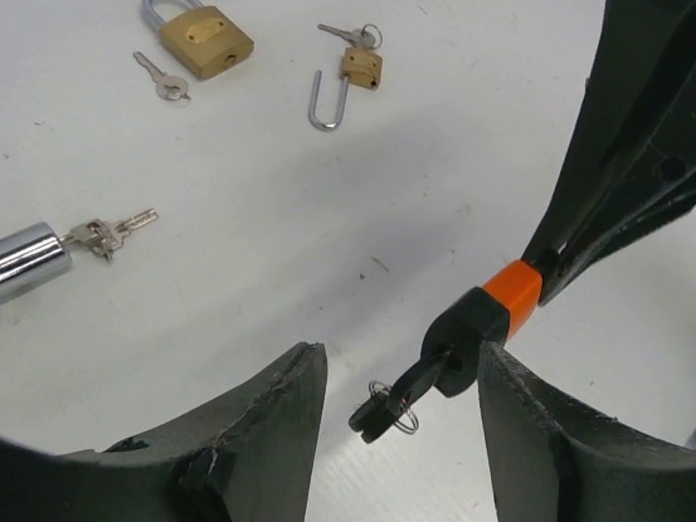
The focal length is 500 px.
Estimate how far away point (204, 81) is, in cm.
33.4
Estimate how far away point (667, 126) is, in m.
0.148
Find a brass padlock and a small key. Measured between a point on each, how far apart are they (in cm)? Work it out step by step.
Brass padlock: pixel (361, 64), depth ~ 37.4 cm
Small key: pixel (170, 87), depth ~ 32.2 cm
Gap in the image plane ~ 12.8 cm
Depth gap = 37.4 - 32.2 = 5.2 cm
Straight-line distance = sqrt(gap in the image plane**2 + depth gap**2) = sqrt(12.8**2 + 5.2**2) = 13.8 cm
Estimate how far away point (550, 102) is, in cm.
45.4
